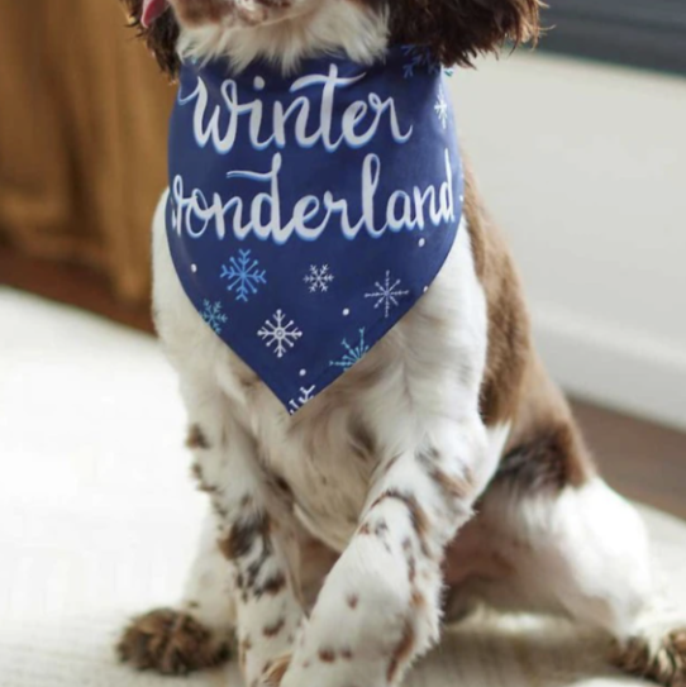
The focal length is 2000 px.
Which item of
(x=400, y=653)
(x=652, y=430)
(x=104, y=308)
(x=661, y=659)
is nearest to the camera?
(x=400, y=653)

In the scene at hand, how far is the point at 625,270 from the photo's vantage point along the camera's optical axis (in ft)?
10.1

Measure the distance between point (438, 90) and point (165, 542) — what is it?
86 centimetres

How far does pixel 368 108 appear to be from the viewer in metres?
1.80

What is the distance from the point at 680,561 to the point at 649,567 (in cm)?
35

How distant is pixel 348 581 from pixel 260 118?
1.38ft

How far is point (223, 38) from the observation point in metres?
1.83

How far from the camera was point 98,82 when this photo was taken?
3771 millimetres

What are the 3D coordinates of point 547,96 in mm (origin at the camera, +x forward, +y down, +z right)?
(3149, -388, 321)

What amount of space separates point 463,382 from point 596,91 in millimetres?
1363

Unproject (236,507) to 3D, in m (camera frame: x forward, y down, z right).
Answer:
(1.88, 0.15, -0.10)

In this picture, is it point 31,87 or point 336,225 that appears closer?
point 336,225

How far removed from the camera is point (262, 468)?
1.91 meters

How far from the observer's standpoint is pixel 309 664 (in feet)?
5.71

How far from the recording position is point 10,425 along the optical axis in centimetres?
292

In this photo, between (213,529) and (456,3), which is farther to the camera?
(213,529)

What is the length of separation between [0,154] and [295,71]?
2405 millimetres

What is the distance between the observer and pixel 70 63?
3.96 m

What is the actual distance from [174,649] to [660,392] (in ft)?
3.84

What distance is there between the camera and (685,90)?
9.68 feet

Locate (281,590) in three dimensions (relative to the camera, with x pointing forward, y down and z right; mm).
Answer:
(1861, 227, -57)

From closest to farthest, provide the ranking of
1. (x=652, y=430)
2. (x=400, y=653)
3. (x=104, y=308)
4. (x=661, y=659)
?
1. (x=400, y=653)
2. (x=661, y=659)
3. (x=652, y=430)
4. (x=104, y=308)
